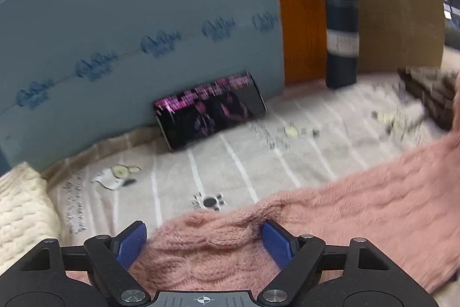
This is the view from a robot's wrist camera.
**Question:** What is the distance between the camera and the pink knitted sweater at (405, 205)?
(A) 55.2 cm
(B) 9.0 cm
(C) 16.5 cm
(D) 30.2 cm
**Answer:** C

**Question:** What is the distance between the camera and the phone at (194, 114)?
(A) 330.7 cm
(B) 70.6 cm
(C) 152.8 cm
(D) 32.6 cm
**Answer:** D

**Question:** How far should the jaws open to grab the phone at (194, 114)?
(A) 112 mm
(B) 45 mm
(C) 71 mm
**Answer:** C

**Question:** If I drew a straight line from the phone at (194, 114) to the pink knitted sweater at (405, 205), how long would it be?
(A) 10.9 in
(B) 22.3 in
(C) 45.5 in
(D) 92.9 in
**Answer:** A

